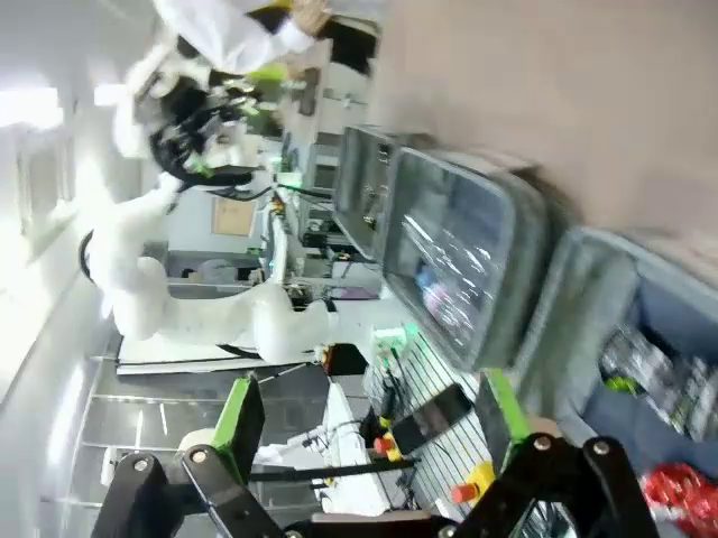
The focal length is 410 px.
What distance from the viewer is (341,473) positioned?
71.7 cm

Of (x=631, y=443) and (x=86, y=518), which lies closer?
(x=631, y=443)

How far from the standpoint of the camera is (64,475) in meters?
2.20

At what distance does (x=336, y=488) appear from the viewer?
1.21m

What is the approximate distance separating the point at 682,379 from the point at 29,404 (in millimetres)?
3017

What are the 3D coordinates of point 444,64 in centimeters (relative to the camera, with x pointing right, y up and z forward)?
(15.0, 37.2, 63.7)

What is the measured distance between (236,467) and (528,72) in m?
0.53

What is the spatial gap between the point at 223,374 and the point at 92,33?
11.207 feet

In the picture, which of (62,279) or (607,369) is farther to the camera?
(62,279)

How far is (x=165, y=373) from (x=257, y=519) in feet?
12.96

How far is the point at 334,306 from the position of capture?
100.4cm

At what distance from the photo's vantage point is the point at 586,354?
1.187ft

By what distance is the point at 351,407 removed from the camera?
1215 mm

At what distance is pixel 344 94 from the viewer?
6.895 feet

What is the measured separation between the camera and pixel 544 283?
1.383ft

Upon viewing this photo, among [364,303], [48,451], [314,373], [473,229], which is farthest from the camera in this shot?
[314,373]

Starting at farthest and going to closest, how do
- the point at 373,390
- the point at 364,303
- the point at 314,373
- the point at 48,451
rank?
the point at 314,373 → the point at 48,451 → the point at 373,390 → the point at 364,303

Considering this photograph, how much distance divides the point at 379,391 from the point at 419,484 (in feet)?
0.98

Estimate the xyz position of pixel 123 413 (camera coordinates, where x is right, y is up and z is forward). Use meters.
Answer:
(-2.030, -1.178, 2.962)

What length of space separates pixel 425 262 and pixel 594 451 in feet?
1.90

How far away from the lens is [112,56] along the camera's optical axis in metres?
3.08

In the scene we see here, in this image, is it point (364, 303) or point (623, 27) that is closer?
point (623, 27)

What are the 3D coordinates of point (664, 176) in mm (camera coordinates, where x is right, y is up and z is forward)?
(275, 90, 286)
